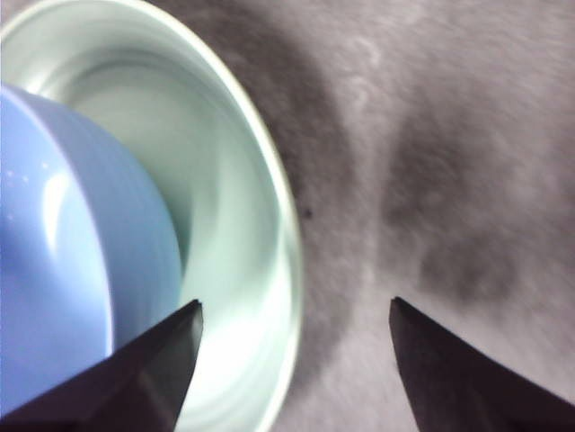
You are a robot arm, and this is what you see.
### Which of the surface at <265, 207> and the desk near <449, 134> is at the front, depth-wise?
The desk near <449, 134> is nearer.

